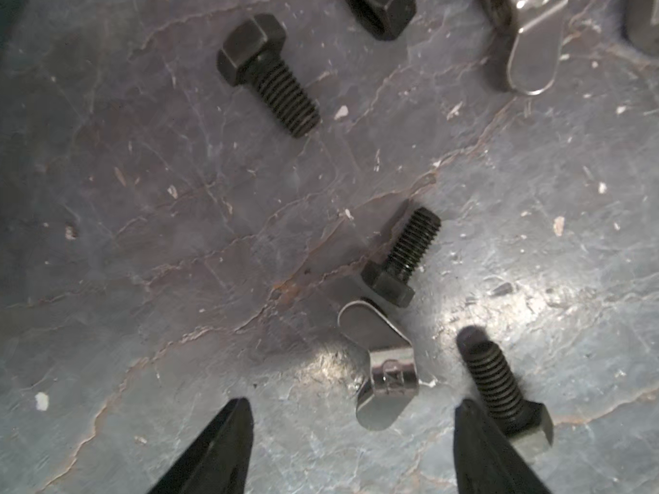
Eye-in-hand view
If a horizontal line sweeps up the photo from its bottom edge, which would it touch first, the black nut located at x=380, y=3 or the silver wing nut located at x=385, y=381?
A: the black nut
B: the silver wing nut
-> B
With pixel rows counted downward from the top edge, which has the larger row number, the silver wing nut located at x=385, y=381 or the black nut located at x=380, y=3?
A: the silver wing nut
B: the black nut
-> A
